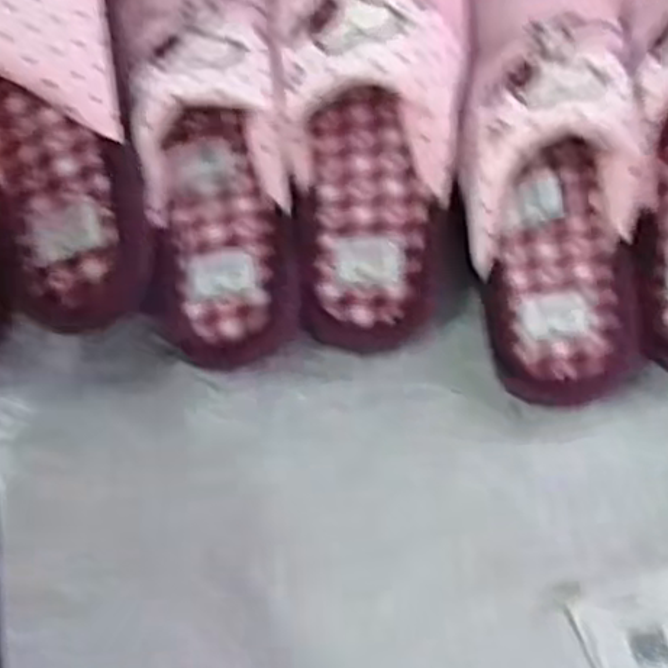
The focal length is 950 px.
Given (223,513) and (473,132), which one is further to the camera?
(473,132)

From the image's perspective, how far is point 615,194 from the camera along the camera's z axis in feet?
1.638

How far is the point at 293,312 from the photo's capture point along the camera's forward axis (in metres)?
0.496

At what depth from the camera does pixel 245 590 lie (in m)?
0.423

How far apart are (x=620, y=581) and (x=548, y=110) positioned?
0.743ft

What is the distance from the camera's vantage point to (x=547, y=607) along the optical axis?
0.423 meters

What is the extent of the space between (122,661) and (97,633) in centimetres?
1.7

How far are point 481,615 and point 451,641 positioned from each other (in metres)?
0.019

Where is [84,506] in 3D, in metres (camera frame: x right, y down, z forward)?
(-0.119, 0.082, 0.443)

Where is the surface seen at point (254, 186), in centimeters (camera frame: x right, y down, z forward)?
(-4.2, -7.7, 50.7)

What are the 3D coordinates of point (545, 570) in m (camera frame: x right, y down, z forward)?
(0.099, 0.110, 0.436)

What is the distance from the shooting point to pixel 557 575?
433 mm

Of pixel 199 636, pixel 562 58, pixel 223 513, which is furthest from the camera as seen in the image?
pixel 562 58

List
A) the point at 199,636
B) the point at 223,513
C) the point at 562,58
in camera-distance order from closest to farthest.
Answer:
the point at 199,636, the point at 223,513, the point at 562,58

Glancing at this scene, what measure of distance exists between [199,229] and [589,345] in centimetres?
20.9

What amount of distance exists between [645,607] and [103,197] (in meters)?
0.318

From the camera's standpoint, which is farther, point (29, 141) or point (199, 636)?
point (29, 141)

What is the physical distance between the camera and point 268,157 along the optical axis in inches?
19.46

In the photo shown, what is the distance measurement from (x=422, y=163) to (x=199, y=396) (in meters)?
0.165

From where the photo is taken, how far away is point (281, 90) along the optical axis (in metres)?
0.484

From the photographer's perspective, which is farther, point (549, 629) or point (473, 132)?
point (473, 132)

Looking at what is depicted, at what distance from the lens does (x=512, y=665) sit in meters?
0.404

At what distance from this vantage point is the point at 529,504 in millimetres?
459
